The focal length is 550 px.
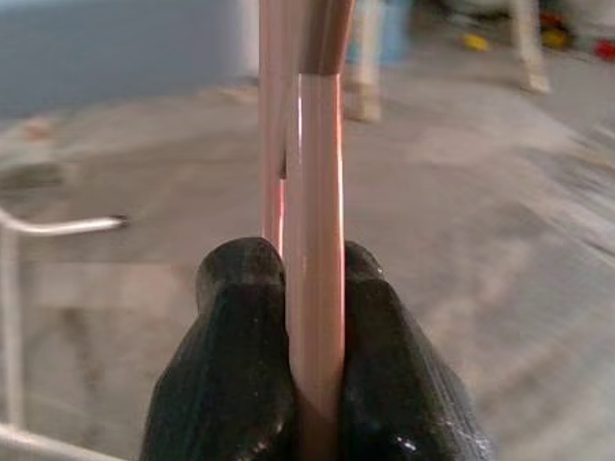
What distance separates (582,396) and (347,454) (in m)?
0.986

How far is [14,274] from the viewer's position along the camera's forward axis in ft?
3.197

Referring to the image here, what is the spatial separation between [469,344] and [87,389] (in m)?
0.629

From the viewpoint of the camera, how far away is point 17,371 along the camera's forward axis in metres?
0.844

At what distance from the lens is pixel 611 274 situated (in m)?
1.107

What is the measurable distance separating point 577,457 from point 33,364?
2.773 ft

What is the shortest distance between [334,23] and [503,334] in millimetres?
996

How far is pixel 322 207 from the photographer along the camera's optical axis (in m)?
0.066

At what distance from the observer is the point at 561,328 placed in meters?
1.004

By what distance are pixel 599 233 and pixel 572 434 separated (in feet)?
1.569

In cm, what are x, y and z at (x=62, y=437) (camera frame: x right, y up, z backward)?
(-36.3, -30.7, -78.6)

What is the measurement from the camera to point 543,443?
2.813 feet

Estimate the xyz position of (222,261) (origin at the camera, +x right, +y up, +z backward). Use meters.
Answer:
(-0.012, -0.004, -0.078)

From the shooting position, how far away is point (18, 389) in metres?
0.827

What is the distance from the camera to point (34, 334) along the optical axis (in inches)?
34.91

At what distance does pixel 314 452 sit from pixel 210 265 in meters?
0.030

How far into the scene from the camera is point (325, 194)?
6.7 cm

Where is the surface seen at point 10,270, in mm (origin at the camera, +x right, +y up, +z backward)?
(-550, -75, -980)
